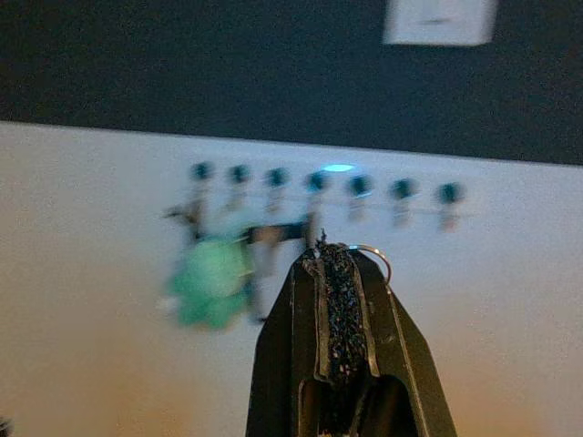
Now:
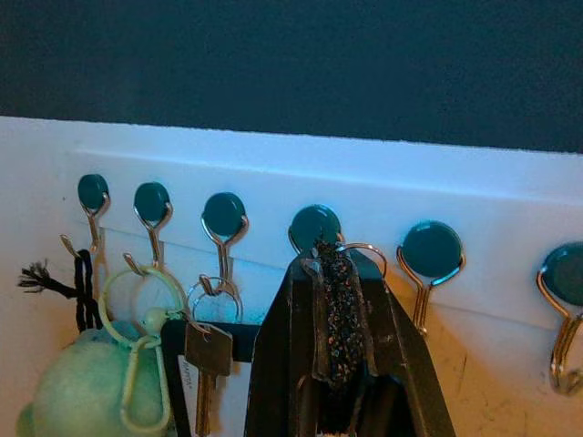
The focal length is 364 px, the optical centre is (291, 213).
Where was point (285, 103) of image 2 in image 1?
[310, 128]
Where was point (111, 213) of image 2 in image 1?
[211, 180]
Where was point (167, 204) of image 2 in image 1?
[249, 173]
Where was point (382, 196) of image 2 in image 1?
[353, 165]
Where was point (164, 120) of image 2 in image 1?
[246, 133]
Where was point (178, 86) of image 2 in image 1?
[254, 117]
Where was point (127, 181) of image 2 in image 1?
[223, 163]
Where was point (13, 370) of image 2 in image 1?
[123, 285]
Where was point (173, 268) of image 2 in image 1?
[249, 206]
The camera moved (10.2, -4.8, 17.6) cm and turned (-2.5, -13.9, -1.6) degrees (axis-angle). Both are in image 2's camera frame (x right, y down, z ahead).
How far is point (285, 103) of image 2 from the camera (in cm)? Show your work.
Same point in image 1: (310, 128)
Lens distortion: small
Without the rotation = (310, 128) rotated by (2.5, 13.9, 1.6) degrees = (405, 109)
Shift in x = 405 - 285 = 120 px
Pixels from centre = 405 - 291 = 114 px
Depth = (focal length × move right - pixels from centre × move ahead) / shift = (364 × 10.2 - 114 × 17.6) / 120 = (3712.8 - 2006.4) / 120 = 1706.4 / 120 = 14.2 cm
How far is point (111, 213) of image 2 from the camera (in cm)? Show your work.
Same point in image 1: (211, 180)
Lens distortion: small
Without the rotation = (211, 180) rotated by (2.5, 13.9, 1.6) degrees = (302, 164)
Shift in x = 302 - 111 = 191 px
Pixels from centre = 302 - 291 = 11 px
Depth = (focal length × move right - pixels from centre × move ahead) / shift = (364 × 10.2 - 11 × 17.6) / 191 = (3712.8 - 193.6) / 191 = 3519.2 / 191 = 18.4 cm
